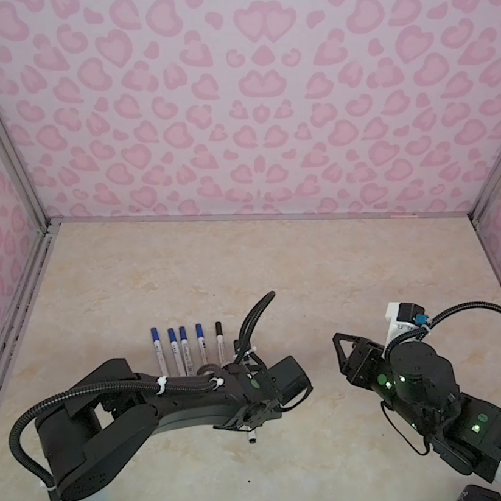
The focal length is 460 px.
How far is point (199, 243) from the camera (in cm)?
118.1
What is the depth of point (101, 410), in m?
0.521
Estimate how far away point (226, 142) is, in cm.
109.1
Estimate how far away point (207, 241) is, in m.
1.188
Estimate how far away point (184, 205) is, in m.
1.237
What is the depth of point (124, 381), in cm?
51.5
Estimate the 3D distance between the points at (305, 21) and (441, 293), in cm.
67.8
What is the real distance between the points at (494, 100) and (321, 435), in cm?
81.9
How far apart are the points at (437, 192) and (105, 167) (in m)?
0.869
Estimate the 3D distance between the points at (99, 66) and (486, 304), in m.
0.847
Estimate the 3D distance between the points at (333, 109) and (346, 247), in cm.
34.7
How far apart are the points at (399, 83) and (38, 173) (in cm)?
88.3
